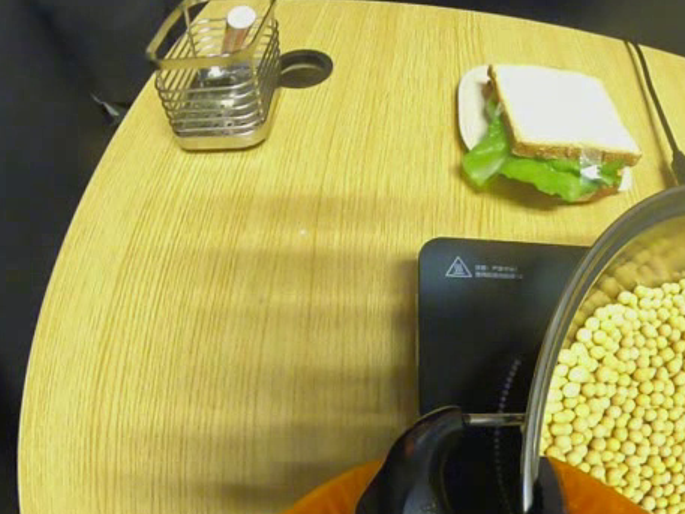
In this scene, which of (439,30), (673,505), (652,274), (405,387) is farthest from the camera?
(439,30)

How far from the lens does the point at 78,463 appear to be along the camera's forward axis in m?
0.237

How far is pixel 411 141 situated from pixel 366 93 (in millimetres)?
74

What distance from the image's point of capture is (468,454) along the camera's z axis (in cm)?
15.7

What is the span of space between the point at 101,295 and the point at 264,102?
0.190 m

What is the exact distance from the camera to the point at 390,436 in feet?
0.796

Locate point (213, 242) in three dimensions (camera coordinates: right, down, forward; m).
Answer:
(-0.087, -0.011, 0.313)

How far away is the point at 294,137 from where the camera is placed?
14.22 inches

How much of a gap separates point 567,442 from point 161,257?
26.9 centimetres

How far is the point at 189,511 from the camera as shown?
0.223m

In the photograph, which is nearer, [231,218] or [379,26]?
[231,218]

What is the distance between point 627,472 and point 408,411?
0.125 metres

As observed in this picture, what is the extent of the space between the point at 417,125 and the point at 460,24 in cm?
19.5

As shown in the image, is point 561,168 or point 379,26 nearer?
point 561,168

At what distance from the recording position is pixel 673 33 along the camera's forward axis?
42.5 cm

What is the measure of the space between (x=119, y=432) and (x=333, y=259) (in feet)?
0.598

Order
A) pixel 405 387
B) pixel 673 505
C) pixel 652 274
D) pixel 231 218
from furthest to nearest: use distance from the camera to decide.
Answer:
pixel 231 218 → pixel 405 387 → pixel 652 274 → pixel 673 505

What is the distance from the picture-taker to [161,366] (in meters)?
0.269

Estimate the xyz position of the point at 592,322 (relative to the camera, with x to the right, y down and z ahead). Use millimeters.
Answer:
(108, 33, 186)

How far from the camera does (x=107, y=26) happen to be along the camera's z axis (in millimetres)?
591

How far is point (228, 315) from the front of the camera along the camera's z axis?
0.285m

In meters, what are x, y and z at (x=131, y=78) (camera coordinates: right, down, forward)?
(-0.369, -0.325, 0.696)
